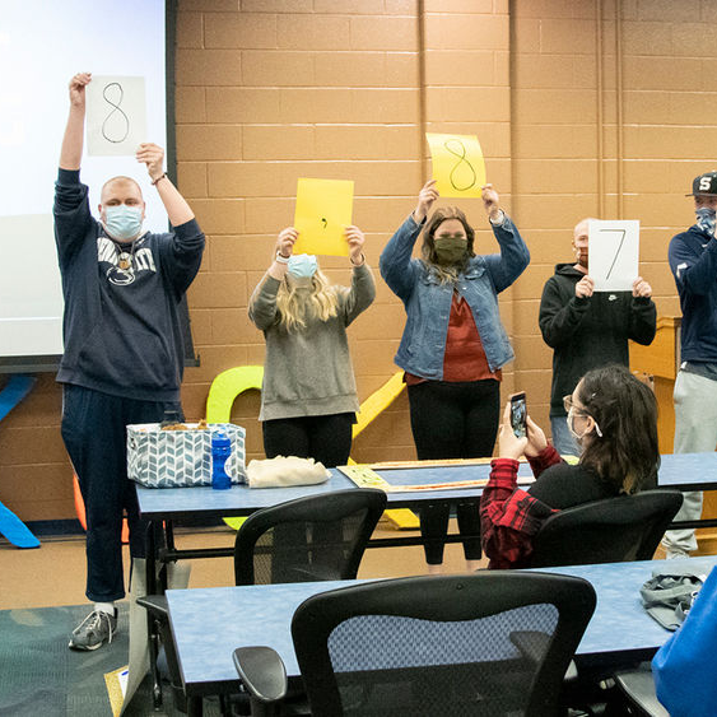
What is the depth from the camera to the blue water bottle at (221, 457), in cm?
301.2
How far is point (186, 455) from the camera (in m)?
3.023
